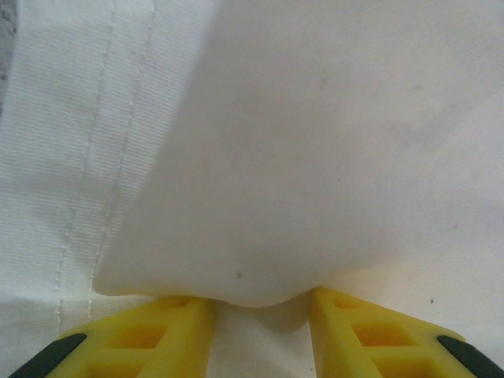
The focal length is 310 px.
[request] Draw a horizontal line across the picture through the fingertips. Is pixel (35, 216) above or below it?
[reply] Above.
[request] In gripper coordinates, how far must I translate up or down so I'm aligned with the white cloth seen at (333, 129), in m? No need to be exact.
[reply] 0.05 metres up.
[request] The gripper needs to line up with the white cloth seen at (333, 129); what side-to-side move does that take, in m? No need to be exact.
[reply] 0.02 metres to the right.
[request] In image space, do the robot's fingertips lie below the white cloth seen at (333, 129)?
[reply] Yes.
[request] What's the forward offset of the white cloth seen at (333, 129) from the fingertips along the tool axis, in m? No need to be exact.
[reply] 0.02 metres.
